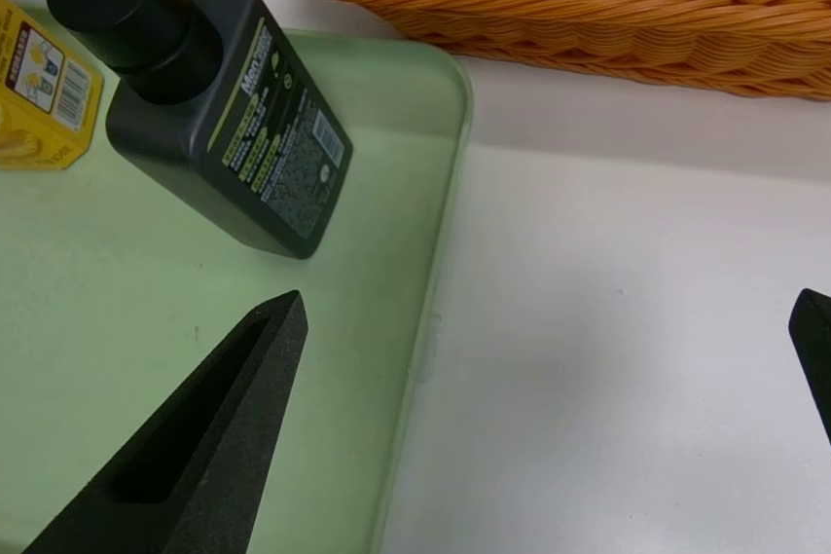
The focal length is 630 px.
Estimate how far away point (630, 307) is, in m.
0.276
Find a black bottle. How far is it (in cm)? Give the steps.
Location: (225, 126)
Edges: (123, 155), (291, 48)
Span in the image = sqrt((291 - 123)^2 + (155 - 48)^2) = 199 px
Physical span: about 7.0 cm
Distance from the camera = focal length * physical span / span in the image = 630 * 7.0 / 199 = 22.2 cm
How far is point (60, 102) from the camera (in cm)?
29.9
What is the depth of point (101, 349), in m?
0.294
